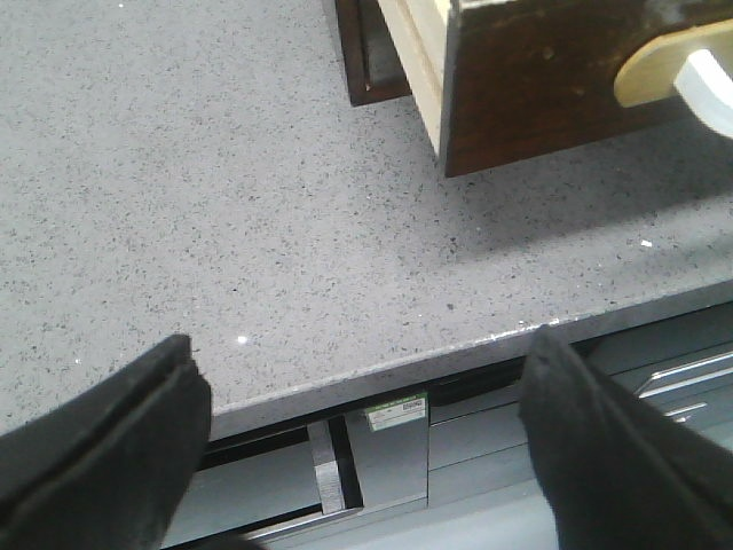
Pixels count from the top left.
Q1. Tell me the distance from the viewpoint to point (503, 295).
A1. 30.1 cm.

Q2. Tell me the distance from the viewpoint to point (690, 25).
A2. 16.6 cm.

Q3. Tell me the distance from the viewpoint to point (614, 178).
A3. 33.3 cm.

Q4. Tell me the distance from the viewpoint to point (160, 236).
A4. 34.3 cm.

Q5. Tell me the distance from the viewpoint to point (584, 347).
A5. 34.3 cm.

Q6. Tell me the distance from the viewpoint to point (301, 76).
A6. 40.5 cm.

